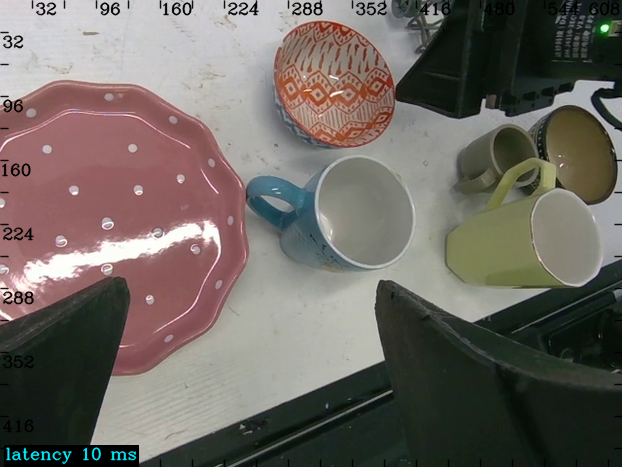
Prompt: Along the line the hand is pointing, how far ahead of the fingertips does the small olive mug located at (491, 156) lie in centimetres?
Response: 24.8 cm.

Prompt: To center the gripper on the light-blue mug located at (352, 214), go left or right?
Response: Right.

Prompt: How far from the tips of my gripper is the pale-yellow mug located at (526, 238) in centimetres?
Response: 28.9 cm.

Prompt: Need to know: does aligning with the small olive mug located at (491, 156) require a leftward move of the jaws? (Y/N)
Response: N.

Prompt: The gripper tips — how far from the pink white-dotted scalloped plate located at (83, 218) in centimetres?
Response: 17.9 cm.

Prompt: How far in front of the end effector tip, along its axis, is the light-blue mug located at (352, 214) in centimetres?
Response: 16.1 cm.

